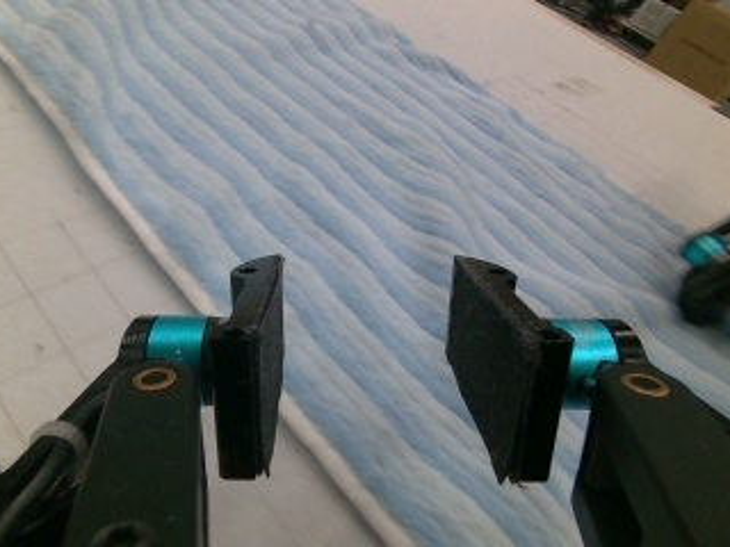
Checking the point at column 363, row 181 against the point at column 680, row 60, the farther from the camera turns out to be the point at column 680, row 60.
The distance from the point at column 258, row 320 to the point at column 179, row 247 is 10.7 centimetres.
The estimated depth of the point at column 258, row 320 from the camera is 7.6 centimetres.
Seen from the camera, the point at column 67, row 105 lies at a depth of 20.1 centimetres.
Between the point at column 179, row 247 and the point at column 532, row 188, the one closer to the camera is the point at column 179, row 247.
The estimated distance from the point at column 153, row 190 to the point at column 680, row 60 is 314.8 centimetres.
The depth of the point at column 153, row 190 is 18.5 centimetres.
